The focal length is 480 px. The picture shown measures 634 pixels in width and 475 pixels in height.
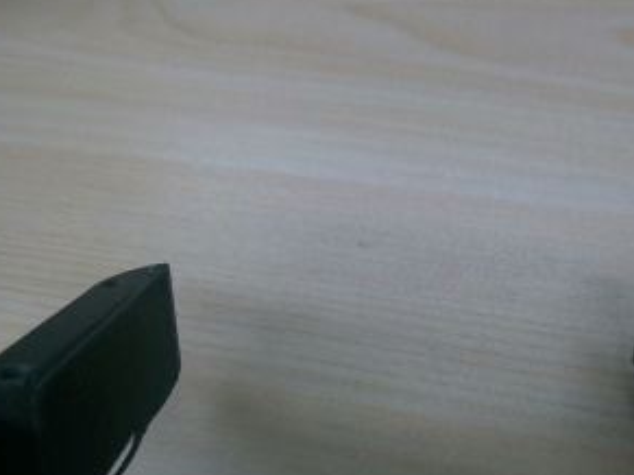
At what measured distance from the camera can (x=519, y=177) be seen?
0.118 metres

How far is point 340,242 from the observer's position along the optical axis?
118 millimetres

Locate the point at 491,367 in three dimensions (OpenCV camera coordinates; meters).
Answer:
(0.037, 0.028, 0.098)

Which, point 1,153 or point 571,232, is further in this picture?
point 1,153

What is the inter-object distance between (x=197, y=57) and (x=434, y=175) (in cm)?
8.7

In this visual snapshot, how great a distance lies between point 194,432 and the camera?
0.335 ft

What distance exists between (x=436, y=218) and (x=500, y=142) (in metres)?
0.030

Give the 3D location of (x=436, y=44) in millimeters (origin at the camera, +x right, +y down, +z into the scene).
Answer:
(37, -60, 144)

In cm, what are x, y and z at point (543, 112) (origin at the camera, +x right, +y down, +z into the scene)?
(6.3, -3.5, 12.6)

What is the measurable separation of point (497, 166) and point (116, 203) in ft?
0.337

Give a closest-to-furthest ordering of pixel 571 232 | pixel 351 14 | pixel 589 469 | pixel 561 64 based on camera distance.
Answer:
pixel 589 469 → pixel 571 232 → pixel 561 64 → pixel 351 14

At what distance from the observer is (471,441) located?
92mm

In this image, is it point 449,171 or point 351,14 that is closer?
point 449,171

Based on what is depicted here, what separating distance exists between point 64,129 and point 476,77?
0.124 meters

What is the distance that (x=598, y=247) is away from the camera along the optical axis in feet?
0.347

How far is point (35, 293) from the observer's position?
0.409ft

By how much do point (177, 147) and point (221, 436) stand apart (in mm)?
81

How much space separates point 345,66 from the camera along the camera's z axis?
0.145m

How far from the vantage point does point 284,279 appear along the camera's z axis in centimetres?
11.5

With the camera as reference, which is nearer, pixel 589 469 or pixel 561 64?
pixel 589 469

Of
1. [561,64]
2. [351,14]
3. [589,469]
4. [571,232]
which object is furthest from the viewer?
[351,14]

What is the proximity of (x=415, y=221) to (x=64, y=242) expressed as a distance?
92 millimetres

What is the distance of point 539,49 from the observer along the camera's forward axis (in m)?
0.137
